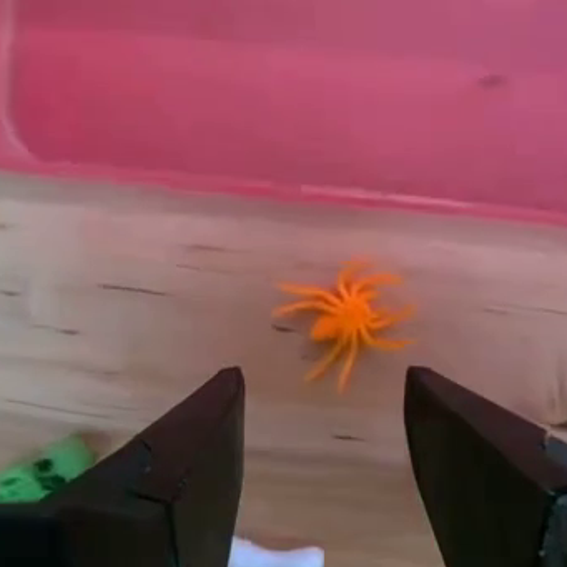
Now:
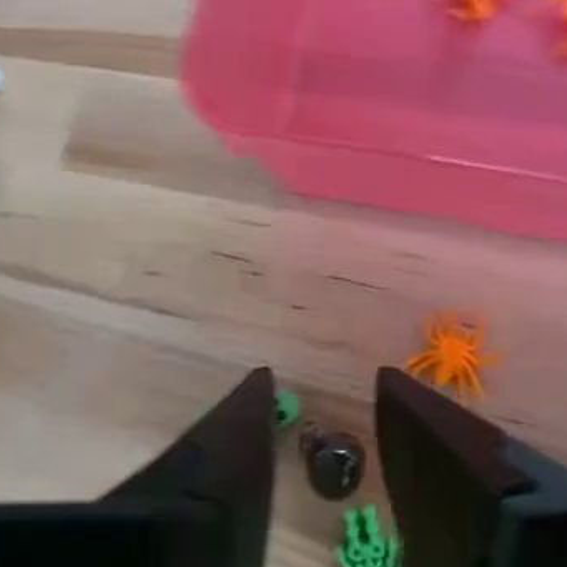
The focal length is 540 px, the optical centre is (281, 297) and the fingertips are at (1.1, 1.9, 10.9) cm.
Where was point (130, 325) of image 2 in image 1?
out of view
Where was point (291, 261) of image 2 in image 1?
[53, 272]
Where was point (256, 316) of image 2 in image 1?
[20, 348]
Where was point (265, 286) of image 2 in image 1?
[24, 308]
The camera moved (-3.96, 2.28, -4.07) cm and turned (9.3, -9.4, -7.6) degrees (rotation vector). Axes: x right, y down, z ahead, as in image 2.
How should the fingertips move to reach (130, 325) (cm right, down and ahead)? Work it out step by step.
Match in image 1: out of view, so can't triangulate
Depth ≈ 19.8 cm
Right of the camera = (x - centre x) · depth / focal length = (130 - 281) · 19.8 / 540 = -5.5 cm
Down from the camera = (y - centre y) · depth / focal length = (325 - 297) · 19.8 / 540 = 1.0 cm
From the fingertips = (right, down, depth) - fingertips = (-5.5, 1.0, 19.8) - (1.1, 1.9, 10.9) = (-6.6, -0.9, 8.9) cm
Is that point where the fingertips would close? no
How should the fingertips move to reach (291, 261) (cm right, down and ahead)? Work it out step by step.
Match in image 1: (53, 272)
Lens distortion: small
With the camera's turn undone = (53, 272) rotated by (-9.3, 9.4, 7.6) degrees = (150, 336)
Parallax in x = 150 - 291 = -141 px
Pixels from centre = 150 - 281 = -131 px
Depth = (focal length · move right - pixels from centre · move ahead) / parallax = (540 · (-3.96) - (-131) · (-4.07)) / (-141) = (-2138.4 - 533.17) / (-141) = -2671.57 / (-141) = 18.9 cm
Right of the camera = (x - centre x) · depth / focal length = (291 - 281) · 18.9 / 540 = 0.3 cm
Down from the camera = (y - centre y) · depth / focal length = (261 - 297) · 18.9 / 540 = -1.3 cm
From the fingertips = (right, down, depth) - fingertips = (0.3, -1.3, 18.9) - (1.1, 1.9, 10.9) = (-0.8, -3.2, 8.0) cm
Is that point where the fingertips would close? no
